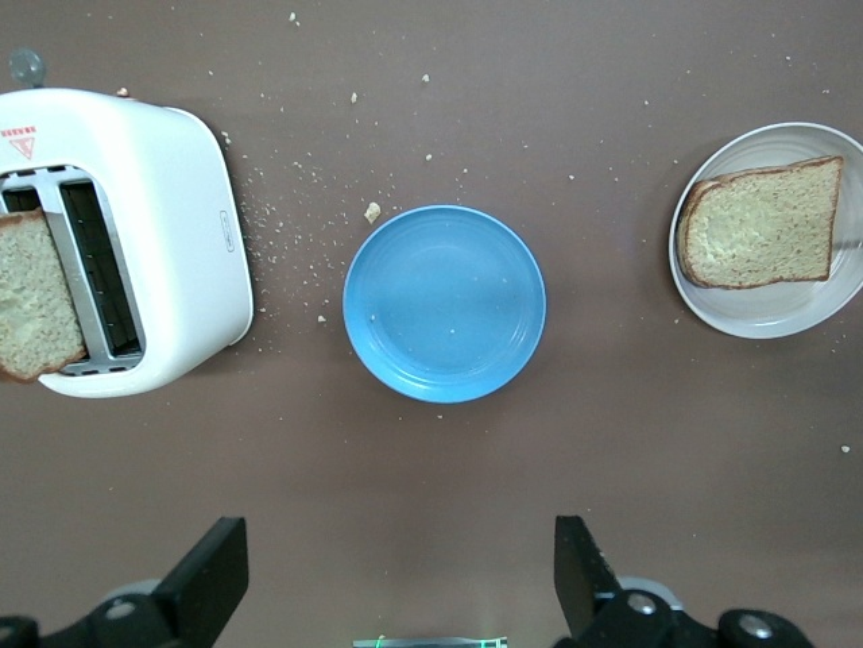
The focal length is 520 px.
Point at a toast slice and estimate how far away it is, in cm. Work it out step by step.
Pixel: (757, 226)
Edges: (676, 234), (833, 217)
Size in the image = √((833 − 676)² + (234 − 217)²) = 158 px
Real size ≈ 14.1 cm
Distance from the camera = focal length × real size ÷ size in the image = 520 × 14.1 ÷ 158 = 46.4 cm
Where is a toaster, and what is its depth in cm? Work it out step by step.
Pixel: (124, 174)
Edges: (91, 92), (159, 387)
Size in the image = √((159 − 91)² + (387 − 92)²) = 303 px
Real size ≈ 21.1 cm
Distance from the camera = focal length × real size ÷ size in the image = 520 × 21.1 ÷ 303 = 36.2 cm
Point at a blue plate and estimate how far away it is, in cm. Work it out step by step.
Pixel: (445, 290)
Edges: (344, 303), (545, 303)
Size in the image = 545 − 344 = 201 px
Real size ≈ 19.7 cm
Distance from the camera = focal length × real size ÷ size in the image = 520 × 19.7 ÷ 201 = 51.0 cm
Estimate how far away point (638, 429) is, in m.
0.563
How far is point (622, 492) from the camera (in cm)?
58.4
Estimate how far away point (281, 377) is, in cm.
56.3
